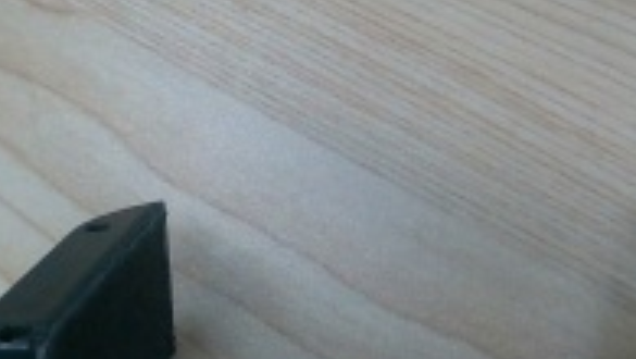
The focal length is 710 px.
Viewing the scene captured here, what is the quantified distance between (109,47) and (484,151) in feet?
0.23

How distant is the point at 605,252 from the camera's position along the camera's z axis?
0.353 feet

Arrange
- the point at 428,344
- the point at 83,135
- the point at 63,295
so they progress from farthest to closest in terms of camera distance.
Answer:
1. the point at 83,135
2. the point at 428,344
3. the point at 63,295

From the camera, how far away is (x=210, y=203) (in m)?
0.12

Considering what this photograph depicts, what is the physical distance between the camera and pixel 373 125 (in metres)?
0.12

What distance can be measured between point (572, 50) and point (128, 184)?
82 millimetres

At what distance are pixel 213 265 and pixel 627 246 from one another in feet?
0.21

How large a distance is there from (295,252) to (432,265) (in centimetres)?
2.1

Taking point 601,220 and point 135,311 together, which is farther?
point 601,220

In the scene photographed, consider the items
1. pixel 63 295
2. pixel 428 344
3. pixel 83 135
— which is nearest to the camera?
pixel 63 295

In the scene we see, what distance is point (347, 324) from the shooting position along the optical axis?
10.4cm

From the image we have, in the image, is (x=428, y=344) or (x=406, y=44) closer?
(x=428, y=344)

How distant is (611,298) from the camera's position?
0.340 ft

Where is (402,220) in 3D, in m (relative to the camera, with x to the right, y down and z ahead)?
(0.014, 0.007, 0.113)

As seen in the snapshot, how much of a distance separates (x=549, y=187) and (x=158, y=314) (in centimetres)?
6.5

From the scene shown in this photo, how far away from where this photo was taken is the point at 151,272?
8.1 centimetres

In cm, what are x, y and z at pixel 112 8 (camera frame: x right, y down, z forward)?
(-3.9, -3.3, 13.9)

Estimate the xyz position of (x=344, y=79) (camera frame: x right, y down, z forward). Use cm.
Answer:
(0.5, -1.8, 12.8)

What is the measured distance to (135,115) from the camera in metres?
0.13

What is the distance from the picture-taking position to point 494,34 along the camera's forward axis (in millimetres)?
131

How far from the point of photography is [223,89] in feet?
0.42

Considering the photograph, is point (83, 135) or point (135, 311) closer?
point (135, 311)
